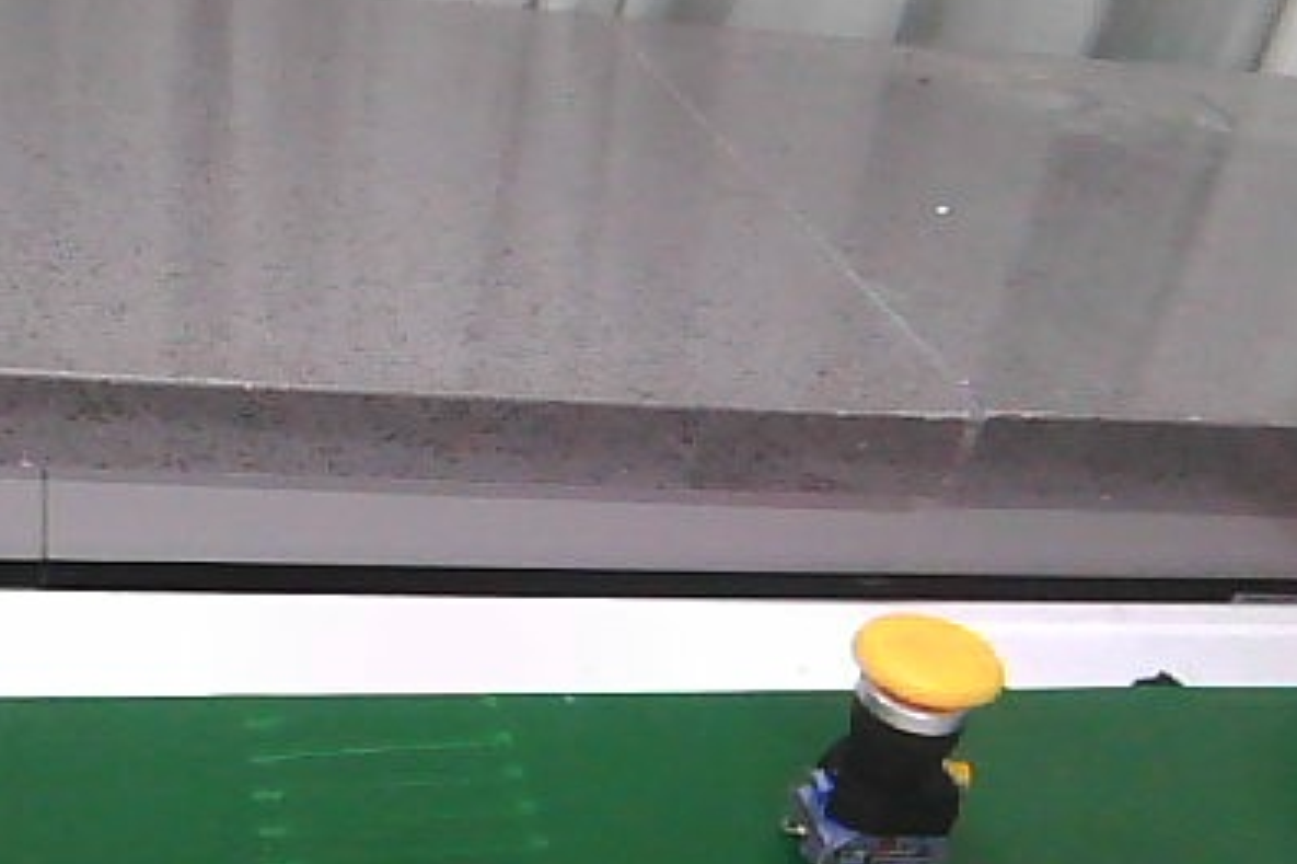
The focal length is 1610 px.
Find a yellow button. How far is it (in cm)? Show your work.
Position in the image: (930, 661)
Edges: (861, 663), (999, 663)
Size in the image = 999 - 861 = 138 px
True size ~ 3.6 cm
Distance = focal length * true size / size in the image = 1610 * 3.6 / 138 = 42.0 cm
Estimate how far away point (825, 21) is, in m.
1.25
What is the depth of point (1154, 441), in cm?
68.1
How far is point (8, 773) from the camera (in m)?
0.44
